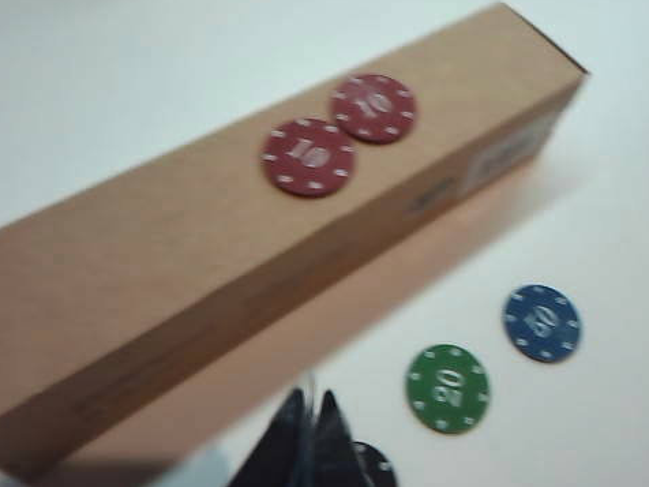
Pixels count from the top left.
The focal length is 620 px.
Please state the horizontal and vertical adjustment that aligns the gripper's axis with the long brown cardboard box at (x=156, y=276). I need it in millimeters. 67 mm to the left / 60 mm down
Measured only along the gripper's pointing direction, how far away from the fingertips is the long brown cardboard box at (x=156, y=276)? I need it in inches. About 4.2 in
